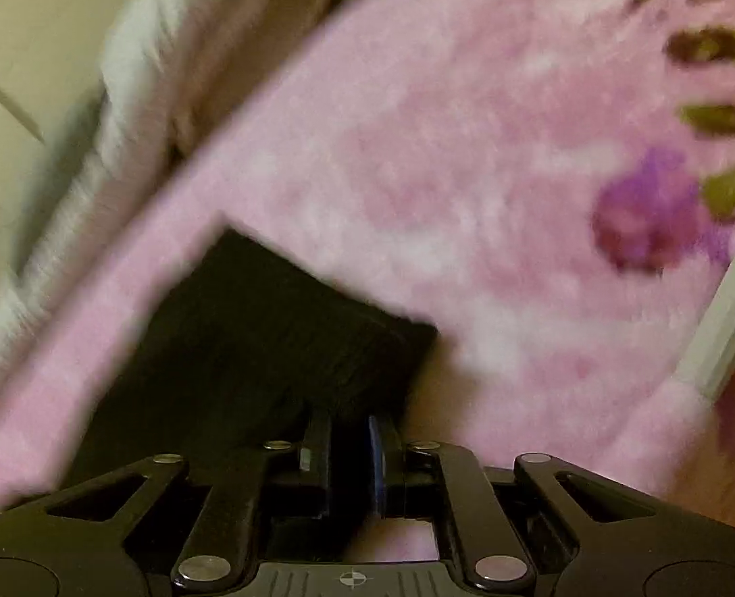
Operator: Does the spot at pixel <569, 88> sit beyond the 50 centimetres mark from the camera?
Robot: No.
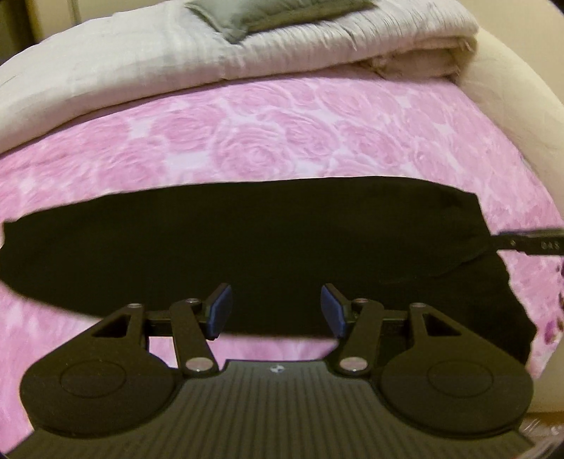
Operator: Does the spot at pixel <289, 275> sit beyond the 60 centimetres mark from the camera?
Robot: No.
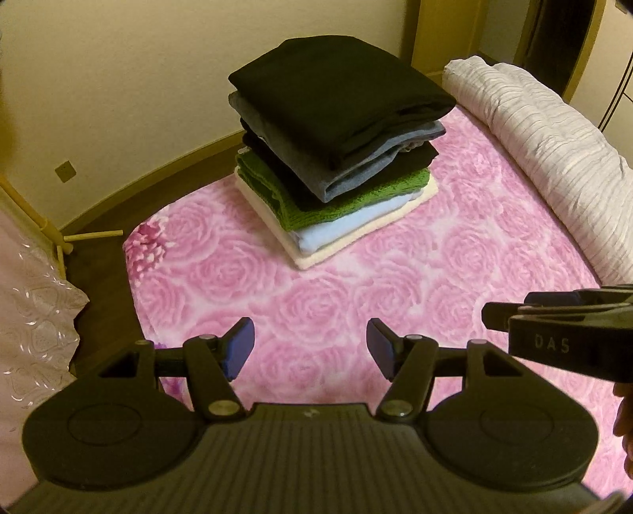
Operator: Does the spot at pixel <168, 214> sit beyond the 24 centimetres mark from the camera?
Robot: Yes.
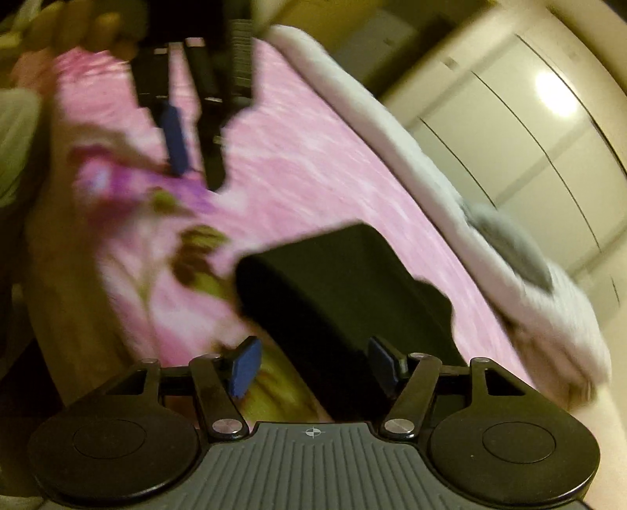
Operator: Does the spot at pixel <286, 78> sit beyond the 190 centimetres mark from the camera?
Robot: No.
